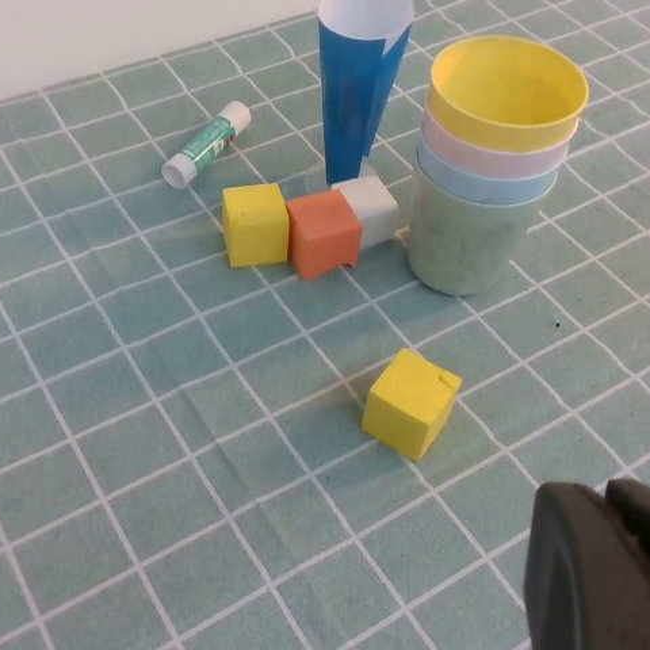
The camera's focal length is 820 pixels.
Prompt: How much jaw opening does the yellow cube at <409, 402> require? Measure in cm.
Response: About 4.0 cm.

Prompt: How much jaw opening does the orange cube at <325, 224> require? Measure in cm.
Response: About 4.2 cm.

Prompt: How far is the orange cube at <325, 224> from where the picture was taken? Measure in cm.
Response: About 47.9 cm.

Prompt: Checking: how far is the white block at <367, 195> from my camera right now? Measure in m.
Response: About 0.506 m.

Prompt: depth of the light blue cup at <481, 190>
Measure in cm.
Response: About 41.8 cm.

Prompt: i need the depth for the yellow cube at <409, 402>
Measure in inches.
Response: About 15.9 in.

